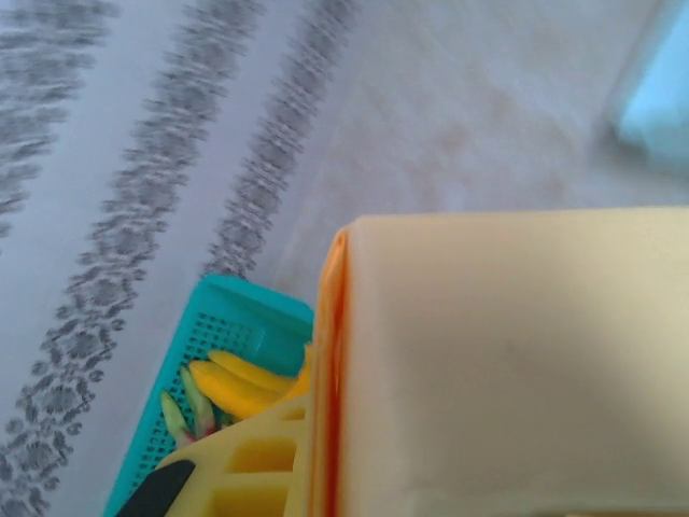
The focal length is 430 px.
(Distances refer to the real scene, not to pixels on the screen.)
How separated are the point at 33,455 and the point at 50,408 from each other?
0.049 m

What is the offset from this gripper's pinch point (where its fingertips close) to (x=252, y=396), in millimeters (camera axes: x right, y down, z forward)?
(-89, 106, 345)

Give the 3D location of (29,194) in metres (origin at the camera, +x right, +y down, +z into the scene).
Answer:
(-0.291, -0.064, 0.395)

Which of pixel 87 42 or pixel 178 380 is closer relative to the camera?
pixel 87 42

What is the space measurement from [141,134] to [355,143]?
26.9 centimetres

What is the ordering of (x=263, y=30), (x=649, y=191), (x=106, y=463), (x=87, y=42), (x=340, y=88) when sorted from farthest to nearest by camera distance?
(x=340, y=88) > (x=263, y=30) > (x=106, y=463) > (x=87, y=42) > (x=649, y=191)

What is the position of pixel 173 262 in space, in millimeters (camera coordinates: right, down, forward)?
(-194, 0, 502)

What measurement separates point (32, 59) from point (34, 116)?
5.0 cm

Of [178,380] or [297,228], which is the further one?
[297,228]

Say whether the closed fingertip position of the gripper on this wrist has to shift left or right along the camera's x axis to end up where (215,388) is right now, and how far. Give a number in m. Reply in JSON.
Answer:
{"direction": "left", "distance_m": 0.134}

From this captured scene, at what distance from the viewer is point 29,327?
41.2 cm

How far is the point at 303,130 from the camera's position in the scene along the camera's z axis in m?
0.599

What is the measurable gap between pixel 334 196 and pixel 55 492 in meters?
0.466

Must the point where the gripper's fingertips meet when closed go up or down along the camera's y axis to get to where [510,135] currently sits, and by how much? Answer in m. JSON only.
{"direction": "up", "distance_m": 0.163}

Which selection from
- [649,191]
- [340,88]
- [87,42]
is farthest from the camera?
[340,88]

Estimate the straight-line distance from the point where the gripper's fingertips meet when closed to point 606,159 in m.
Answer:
0.370

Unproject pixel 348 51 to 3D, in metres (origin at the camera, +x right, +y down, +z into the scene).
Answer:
(0.016, -0.317, 0.633)

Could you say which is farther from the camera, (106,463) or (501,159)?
(106,463)

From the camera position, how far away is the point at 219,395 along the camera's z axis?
18.09 inches

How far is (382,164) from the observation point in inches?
20.95

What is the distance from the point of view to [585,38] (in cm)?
40.8

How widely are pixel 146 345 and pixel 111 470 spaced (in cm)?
15.0

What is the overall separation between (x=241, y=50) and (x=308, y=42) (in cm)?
11.0

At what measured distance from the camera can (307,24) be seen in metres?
0.578

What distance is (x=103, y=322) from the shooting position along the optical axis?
0.458m

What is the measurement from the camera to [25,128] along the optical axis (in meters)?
0.385

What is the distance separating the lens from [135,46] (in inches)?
17.19
